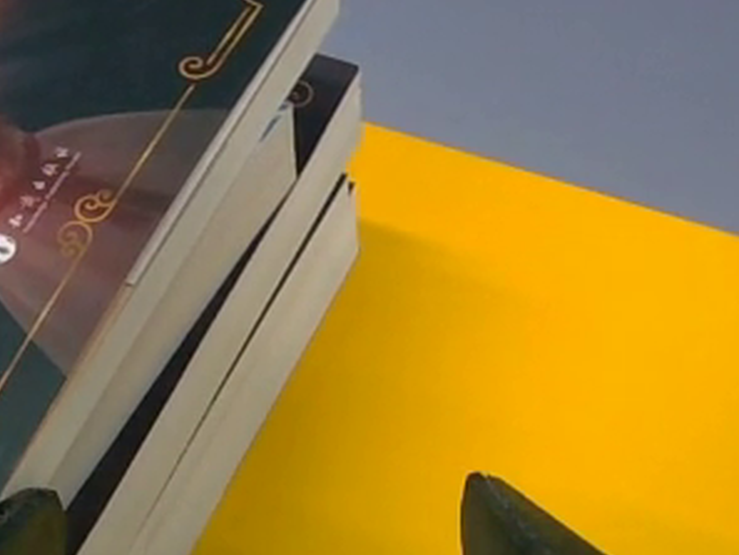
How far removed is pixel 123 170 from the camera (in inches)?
6.36

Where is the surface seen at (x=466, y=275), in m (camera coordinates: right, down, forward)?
(0.024, 0.000, 0.257)

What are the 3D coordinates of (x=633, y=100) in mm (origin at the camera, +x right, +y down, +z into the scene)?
(88, -58, 346)

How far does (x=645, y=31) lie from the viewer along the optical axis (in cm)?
36.0

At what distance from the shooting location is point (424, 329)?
247 millimetres

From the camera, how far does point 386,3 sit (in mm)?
384

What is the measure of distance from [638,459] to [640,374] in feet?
0.07

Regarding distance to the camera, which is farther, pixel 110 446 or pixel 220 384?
pixel 220 384

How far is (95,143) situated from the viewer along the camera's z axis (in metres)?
0.17

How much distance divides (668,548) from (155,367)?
0.389 ft

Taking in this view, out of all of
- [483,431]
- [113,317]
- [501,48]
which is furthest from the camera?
[501,48]

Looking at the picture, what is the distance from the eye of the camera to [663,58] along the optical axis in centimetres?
35.3

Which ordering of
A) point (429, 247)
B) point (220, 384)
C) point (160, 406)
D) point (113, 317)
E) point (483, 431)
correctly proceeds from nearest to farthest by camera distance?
1. point (113, 317)
2. point (160, 406)
3. point (220, 384)
4. point (483, 431)
5. point (429, 247)

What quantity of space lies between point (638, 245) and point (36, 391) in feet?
0.56

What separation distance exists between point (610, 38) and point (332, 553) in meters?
0.23

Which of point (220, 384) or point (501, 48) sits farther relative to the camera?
point (501, 48)

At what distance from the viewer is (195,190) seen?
16.1cm

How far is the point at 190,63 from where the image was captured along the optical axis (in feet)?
0.57

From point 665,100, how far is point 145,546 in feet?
0.79

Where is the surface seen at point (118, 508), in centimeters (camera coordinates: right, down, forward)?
(-4.5, 4.1, 16.9)

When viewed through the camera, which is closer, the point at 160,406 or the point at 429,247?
the point at 160,406

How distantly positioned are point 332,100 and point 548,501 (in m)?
0.10

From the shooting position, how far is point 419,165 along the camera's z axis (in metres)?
0.28
